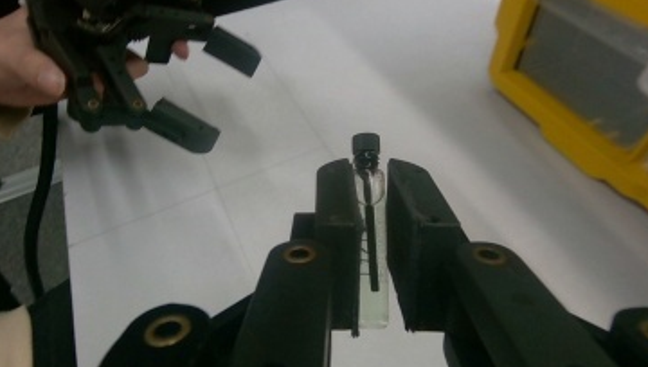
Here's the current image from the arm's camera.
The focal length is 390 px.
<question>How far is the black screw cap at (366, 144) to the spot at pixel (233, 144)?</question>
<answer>Roughly 25.3 cm.</answer>
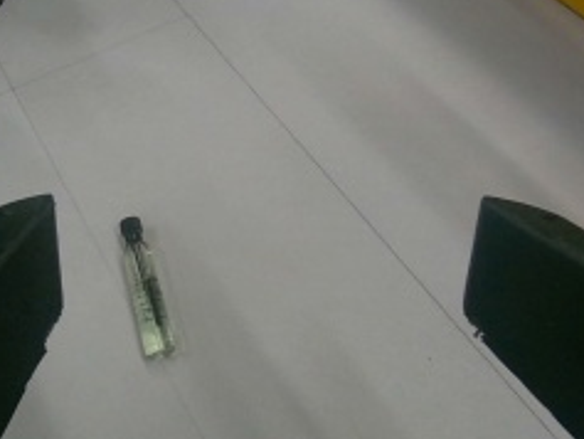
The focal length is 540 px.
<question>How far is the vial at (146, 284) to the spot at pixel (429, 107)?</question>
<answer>Roughly 14.7 cm.</answer>
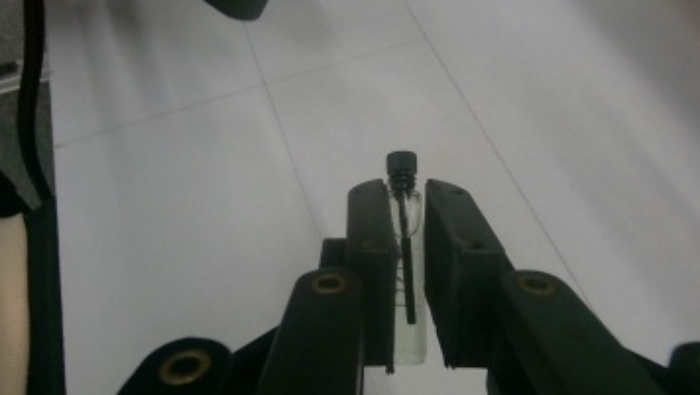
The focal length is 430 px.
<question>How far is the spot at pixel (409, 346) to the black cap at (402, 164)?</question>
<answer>Roughly 3.7 cm.</answer>
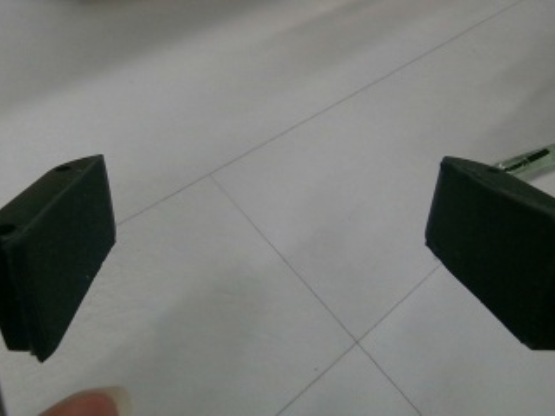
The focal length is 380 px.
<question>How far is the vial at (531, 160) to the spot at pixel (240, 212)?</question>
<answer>Roughly 14.0 cm.</answer>
